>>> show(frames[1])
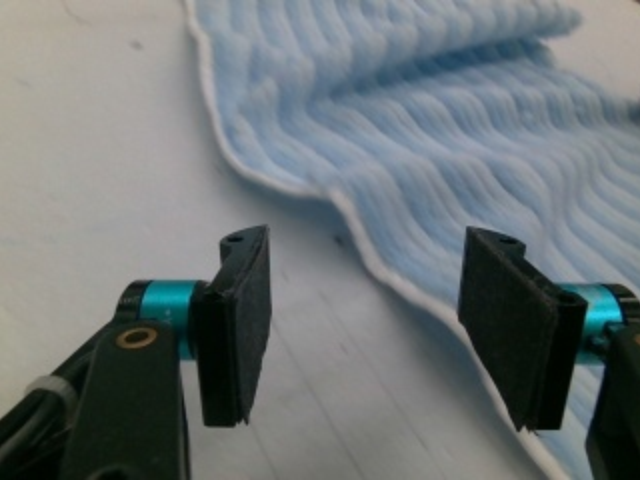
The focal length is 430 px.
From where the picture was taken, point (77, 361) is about 6.9 centimeters away.
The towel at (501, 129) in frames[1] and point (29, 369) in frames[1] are 22.7 centimeters apart.
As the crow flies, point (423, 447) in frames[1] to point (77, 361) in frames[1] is 9.3 centimeters.
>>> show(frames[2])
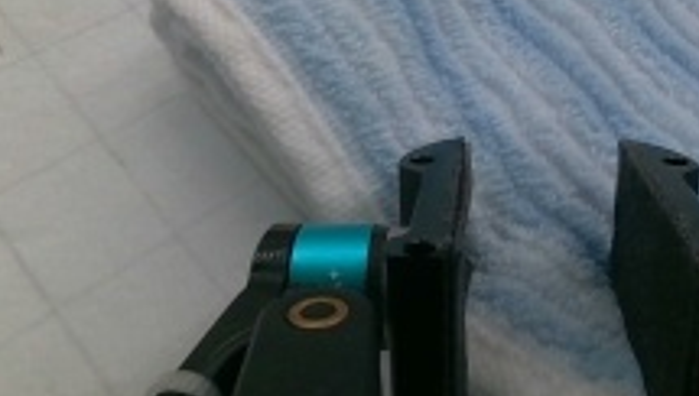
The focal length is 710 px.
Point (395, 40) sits 11.2 centimeters from the camera.
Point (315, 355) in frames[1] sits 13.1 centimeters from the camera.
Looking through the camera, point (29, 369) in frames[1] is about 11.2 centimeters away.
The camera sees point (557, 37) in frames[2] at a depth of 12.2 centimeters.
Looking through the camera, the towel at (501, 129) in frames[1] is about 22.8 centimeters away.
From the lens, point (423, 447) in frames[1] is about 12.0 centimeters away.
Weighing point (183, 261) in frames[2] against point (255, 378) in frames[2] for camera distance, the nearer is point (255, 378) in frames[2].
